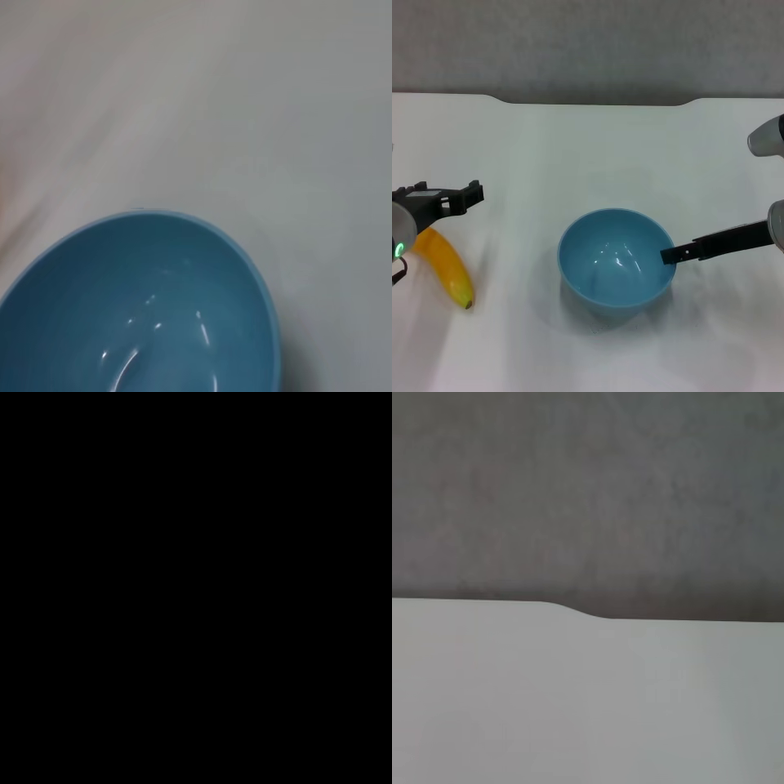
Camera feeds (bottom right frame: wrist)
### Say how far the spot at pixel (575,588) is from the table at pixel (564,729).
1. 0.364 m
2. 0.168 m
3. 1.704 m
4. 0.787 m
2

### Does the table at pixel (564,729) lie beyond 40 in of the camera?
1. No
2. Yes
1

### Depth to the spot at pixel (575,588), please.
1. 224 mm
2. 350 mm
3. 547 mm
3

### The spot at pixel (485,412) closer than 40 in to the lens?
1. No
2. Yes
2

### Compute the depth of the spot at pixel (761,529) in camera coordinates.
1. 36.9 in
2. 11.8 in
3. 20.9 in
3

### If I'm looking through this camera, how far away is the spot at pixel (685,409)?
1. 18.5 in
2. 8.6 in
1

